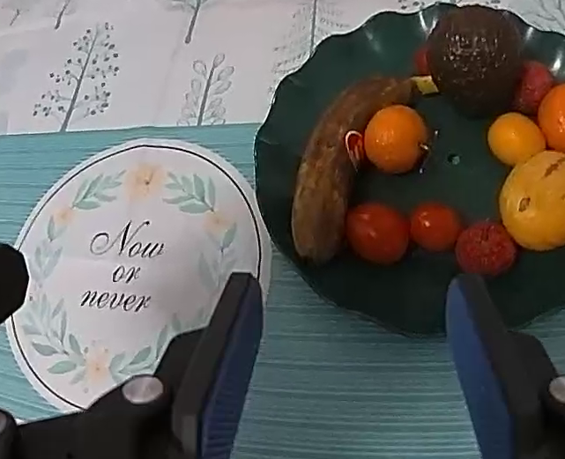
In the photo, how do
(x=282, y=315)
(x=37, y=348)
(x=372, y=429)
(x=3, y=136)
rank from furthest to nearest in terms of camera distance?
1. (x=3, y=136)
2. (x=37, y=348)
3. (x=282, y=315)
4. (x=372, y=429)

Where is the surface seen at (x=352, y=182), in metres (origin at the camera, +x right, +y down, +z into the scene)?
(0.040, -0.027, 0.310)

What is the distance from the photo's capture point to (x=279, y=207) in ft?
1.041

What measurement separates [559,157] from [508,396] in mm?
217

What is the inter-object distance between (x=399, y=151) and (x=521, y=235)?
0.279 feet

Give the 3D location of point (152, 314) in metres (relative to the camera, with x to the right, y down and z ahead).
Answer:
(-0.083, 0.055, 0.333)

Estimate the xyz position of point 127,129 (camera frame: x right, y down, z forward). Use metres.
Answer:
(-0.123, -0.074, 0.406)

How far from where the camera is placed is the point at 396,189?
321 millimetres

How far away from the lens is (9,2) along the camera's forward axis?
0.546 meters

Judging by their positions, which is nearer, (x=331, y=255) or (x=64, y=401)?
(x=331, y=255)

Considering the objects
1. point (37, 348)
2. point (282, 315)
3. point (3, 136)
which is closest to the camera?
point (282, 315)

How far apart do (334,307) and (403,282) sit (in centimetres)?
4.3

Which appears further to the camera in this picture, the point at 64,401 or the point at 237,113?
the point at 237,113

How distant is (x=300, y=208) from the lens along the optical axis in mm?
296

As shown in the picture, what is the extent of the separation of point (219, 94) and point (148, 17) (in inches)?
5.46

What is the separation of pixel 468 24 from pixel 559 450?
277mm

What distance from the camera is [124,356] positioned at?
324 mm

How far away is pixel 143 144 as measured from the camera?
394 millimetres

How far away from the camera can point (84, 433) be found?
0.252 feet

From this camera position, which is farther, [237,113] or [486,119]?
[237,113]

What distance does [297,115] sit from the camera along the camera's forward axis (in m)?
0.350

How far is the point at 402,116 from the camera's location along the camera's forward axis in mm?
303

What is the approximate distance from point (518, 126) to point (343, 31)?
174mm
